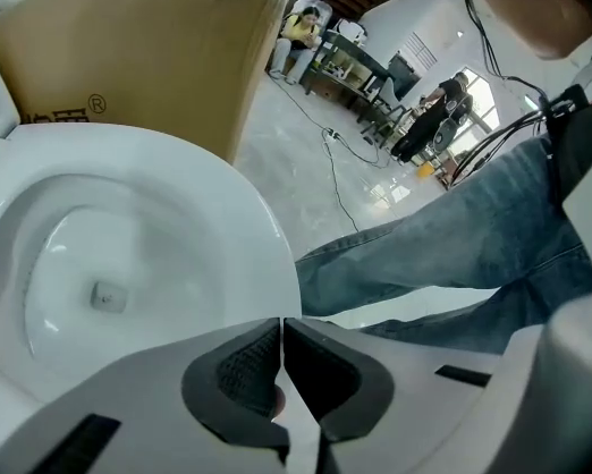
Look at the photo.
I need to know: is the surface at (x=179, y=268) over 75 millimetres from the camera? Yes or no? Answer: Yes.
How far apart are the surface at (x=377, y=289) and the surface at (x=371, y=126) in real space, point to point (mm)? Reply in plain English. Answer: approx 2639 millimetres
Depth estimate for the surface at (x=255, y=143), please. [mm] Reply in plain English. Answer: That's 996 millimetres.
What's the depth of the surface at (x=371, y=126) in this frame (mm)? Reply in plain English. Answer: I'd estimate 2118 millimetres.
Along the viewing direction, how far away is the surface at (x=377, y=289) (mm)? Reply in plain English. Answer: Around 336 millimetres.
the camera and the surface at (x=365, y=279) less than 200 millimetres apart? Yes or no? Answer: No.
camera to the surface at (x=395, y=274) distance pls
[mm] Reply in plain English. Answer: 306 millimetres.
